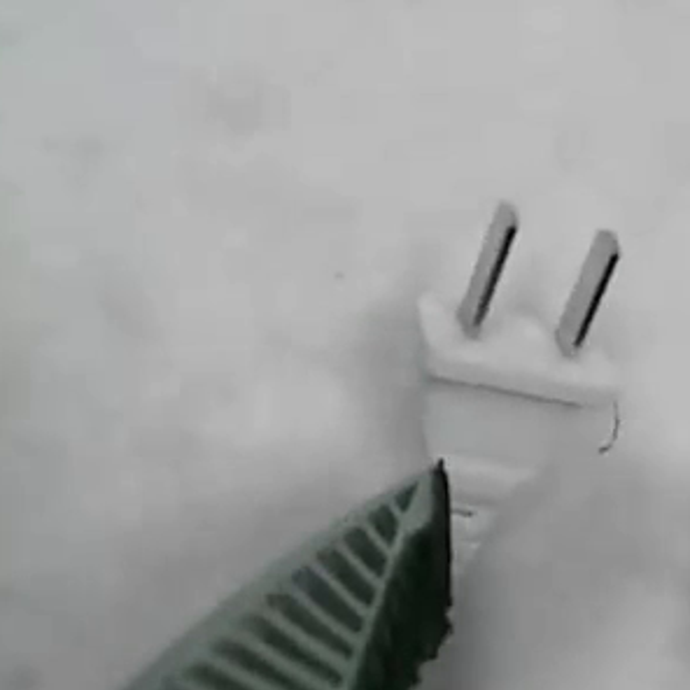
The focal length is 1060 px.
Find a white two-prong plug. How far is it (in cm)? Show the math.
Location: (523, 395)
Endpoints: (426, 384), (617, 387)
Apparent size = √((617 - 426)² + (387 - 384)²) = 191 px
Physical size ≈ 2.7 cm
Depth = focal length · physical size / apparent size = 1060 · 2.7 / 191 = 15.0 cm
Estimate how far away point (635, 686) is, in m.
0.151
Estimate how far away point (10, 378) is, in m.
0.155
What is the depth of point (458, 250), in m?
0.151
